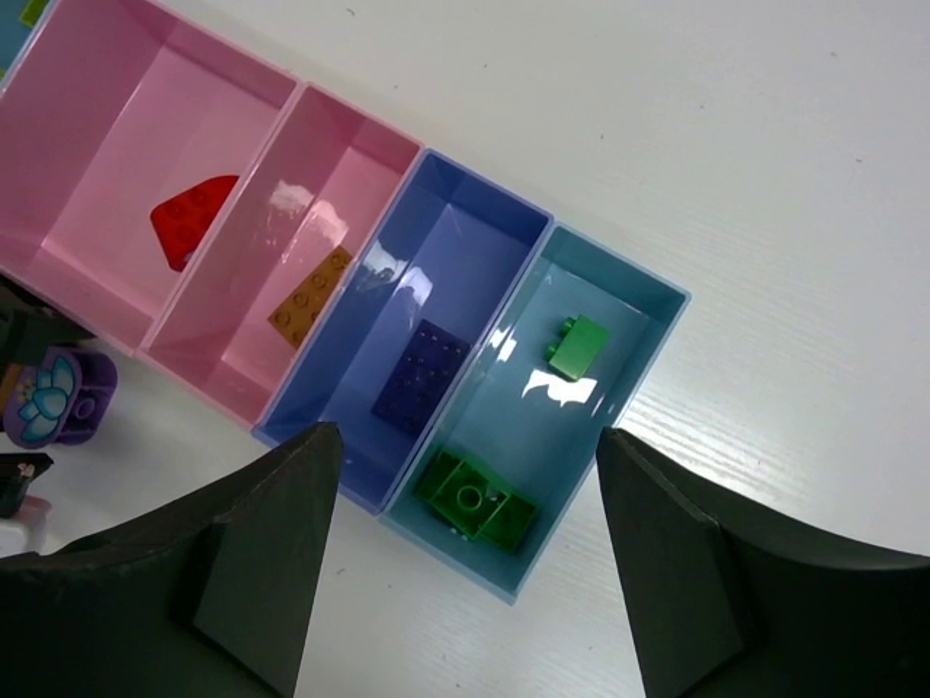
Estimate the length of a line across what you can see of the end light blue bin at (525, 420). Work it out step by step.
True size ≈ 16.6 cm
Edge pixels: (446, 560), (621, 258)
Size in pixels = √((621 - 446)² + (560 - 258)²) = 349 px
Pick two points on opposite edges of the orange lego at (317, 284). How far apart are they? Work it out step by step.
True size ≈ 6.3 cm
Edge pixels: (282, 334), (342, 249)
Size in pixels = √((342 - 282)² + (334 - 249)²) = 104 px
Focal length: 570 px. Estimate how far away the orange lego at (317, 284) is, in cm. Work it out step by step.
Distance = focal length · true size / size in pixels = 570 · 6.3 / 104 = 34.5 cm
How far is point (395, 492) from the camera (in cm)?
26.9
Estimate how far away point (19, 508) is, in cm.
20.6
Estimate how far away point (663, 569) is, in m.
0.100
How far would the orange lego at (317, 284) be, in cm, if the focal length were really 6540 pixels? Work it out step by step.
Distance = focal length · true size / size in pixels = 6540 · 6.3 / 104 = 396.2 cm
